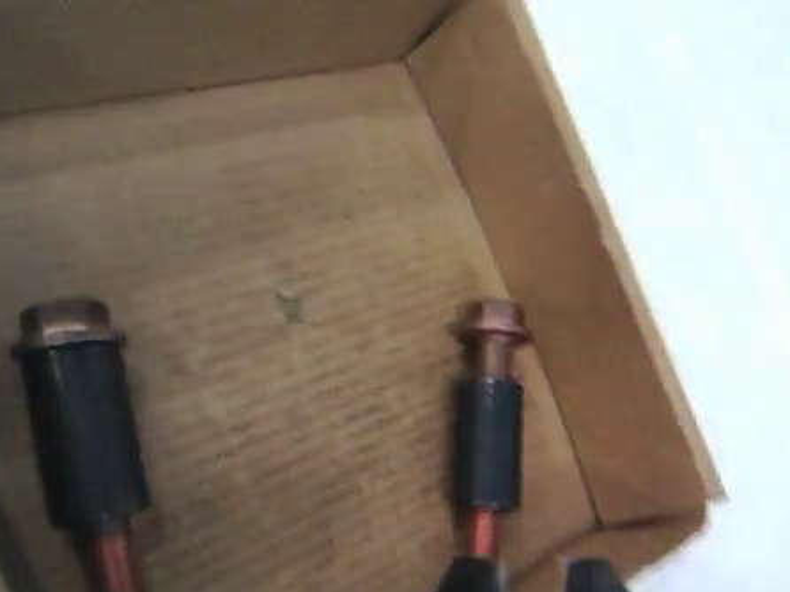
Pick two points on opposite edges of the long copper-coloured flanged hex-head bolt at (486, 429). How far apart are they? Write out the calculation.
Actual size ~ 1.6 cm
Edges: (456, 429), (519, 429)
Size in the image = 519 - 456 = 63 px
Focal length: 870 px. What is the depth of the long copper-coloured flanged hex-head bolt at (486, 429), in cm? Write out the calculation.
Distance from the camera = focal length * actual size / size in the image = 870 * 1.6 / 63 = 22.1 cm
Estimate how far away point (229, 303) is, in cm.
20.0
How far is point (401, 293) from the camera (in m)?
0.226
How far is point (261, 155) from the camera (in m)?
0.211
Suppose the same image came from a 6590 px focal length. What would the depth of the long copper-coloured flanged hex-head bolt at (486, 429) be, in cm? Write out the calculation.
Distance from the camera = focal length * actual size / size in the image = 6590 * 1.6 / 63 = 167.4 cm
